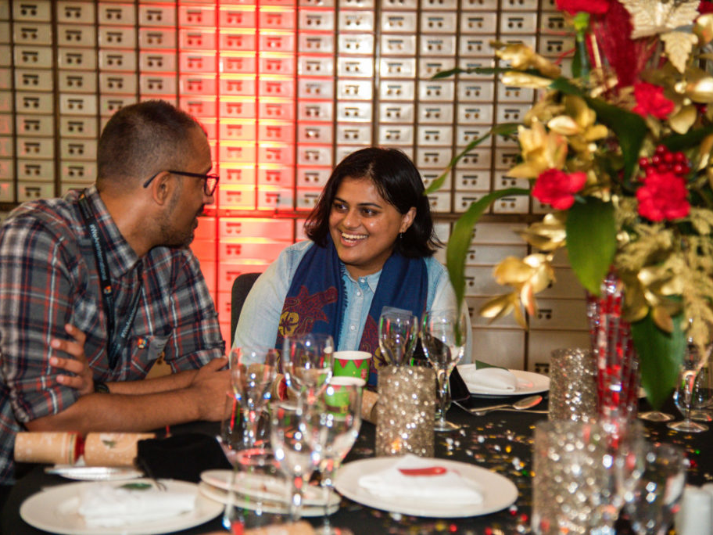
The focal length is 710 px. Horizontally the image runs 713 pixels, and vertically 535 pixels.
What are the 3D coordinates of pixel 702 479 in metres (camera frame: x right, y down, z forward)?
(0.56, 0.34, 1.15)

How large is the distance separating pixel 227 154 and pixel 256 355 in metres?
3.11

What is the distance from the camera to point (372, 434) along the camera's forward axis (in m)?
1.36

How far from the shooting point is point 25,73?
4101mm

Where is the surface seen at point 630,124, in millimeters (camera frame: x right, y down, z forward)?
(402, -209, 1050)

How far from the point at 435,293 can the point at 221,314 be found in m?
2.10

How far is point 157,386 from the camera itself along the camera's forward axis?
1657 millimetres

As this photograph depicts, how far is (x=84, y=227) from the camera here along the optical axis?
5.36 ft

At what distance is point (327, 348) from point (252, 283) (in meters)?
1.29

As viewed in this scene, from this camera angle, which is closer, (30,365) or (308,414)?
(308,414)

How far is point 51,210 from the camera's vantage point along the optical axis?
158 centimetres

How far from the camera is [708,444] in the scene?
53.5 inches

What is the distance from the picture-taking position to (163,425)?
4.75 feet

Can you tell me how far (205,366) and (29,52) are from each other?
3.23 m

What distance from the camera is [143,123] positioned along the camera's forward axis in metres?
1.74

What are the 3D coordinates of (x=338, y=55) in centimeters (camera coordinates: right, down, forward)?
(-10, -124, 417)

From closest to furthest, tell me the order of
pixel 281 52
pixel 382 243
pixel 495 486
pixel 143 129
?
1. pixel 495 486
2. pixel 143 129
3. pixel 382 243
4. pixel 281 52

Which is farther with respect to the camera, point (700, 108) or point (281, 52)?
point (281, 52)

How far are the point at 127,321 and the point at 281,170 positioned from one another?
2.57m

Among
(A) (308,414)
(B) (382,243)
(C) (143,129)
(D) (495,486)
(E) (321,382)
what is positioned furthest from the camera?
(B) (382,243)

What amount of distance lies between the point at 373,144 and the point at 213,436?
3.14 m

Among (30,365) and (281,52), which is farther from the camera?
(281,52)

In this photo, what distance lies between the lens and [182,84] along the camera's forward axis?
13.6 feet
